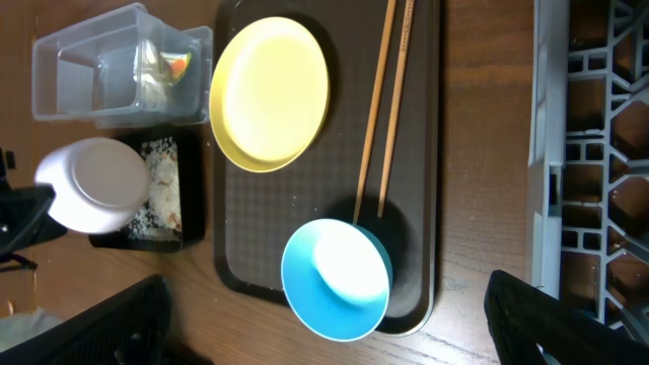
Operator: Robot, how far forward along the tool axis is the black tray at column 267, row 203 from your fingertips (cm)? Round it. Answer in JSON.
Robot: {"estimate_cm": 30}
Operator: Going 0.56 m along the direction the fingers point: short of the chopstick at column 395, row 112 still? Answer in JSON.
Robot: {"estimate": false}
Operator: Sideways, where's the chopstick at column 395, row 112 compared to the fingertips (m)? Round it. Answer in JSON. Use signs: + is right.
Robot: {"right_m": 0.07}
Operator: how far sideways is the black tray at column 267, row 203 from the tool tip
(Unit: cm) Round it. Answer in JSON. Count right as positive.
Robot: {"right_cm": -7}
